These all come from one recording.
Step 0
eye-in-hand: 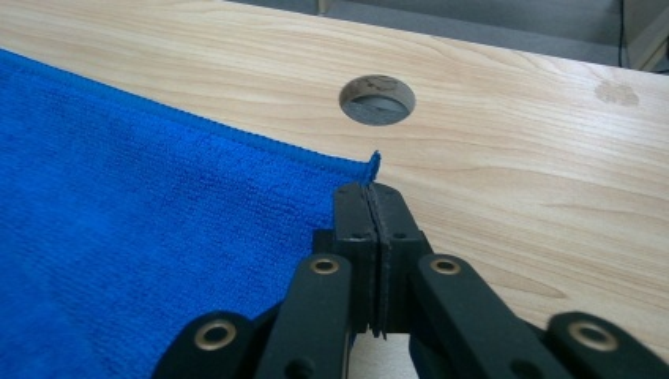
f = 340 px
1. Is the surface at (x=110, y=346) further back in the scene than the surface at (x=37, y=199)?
no
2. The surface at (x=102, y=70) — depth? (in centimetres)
~25.3cm
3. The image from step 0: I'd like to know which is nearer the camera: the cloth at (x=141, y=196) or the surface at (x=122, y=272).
the surface at (x=122, y=272)
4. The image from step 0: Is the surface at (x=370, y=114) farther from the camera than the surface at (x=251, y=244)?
yes
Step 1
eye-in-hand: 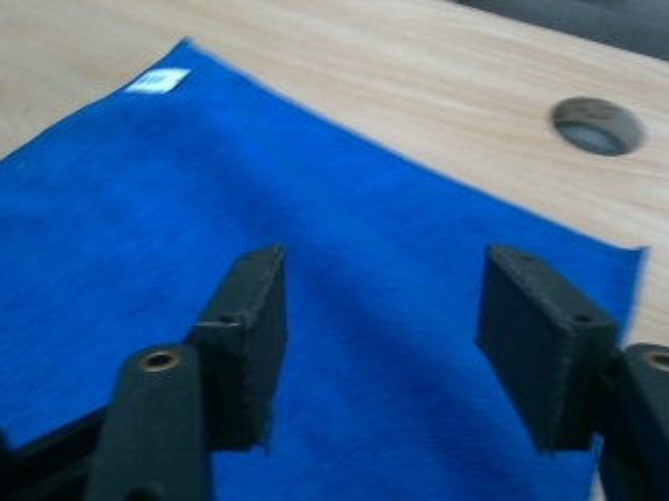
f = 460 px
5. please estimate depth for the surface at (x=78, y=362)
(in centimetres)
~17.5cm
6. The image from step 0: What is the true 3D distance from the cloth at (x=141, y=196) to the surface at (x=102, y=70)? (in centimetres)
~12.7cm
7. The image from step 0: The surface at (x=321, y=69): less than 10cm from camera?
no
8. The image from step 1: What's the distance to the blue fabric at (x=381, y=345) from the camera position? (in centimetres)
~16.9cm
